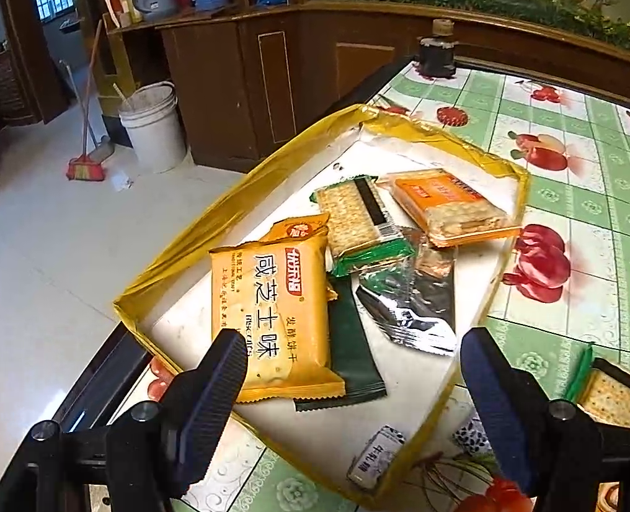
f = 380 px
How far into the scene is pixel (218, 473), counting from the camera? (in inches) Answer: Roughly 7.3 in
What's the 3D distance pixel (210, 401) to pixel (216, 421)? (in inches) Answer: Roughly 0.2 in
Quick one: depth of pixel (375, 354)? (in inches) Answer: Roughly 9.0 in
Under 20 in from the camera, pixel (415, 204)? (Y/N) Answer: Y
